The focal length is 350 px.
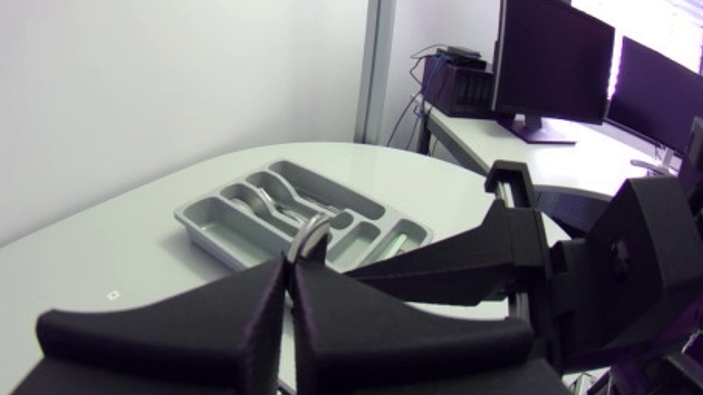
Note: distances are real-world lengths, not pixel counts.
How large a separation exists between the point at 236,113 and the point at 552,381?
91.4 cm

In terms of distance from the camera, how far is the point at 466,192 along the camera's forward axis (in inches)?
32.01

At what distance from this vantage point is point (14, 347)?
0.914 feet

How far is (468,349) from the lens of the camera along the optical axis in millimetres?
40

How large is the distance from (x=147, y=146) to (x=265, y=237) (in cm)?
37.4

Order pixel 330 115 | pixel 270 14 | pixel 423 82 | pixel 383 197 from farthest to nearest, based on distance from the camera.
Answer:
pixel 423 82 > pixel 330 115 > pixel 270 14 > pixel 383 197

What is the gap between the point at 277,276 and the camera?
92 millimetres

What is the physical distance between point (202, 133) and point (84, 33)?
38.9cm

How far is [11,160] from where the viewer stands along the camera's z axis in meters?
0.402

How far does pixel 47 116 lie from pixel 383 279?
657 millimetres

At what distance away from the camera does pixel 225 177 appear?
0.745 m

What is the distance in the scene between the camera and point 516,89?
1091mm

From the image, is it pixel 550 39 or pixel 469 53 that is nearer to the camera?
pixel 550 39

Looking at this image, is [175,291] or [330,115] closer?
[175,291]

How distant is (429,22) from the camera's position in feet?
5.220

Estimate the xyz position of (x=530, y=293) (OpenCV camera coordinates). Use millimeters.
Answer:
(77, 41, 132)

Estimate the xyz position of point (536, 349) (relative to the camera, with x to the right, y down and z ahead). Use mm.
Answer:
(74, 59, 115)

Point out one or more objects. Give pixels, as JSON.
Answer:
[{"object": "drawer organizer", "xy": [197, 217]}]
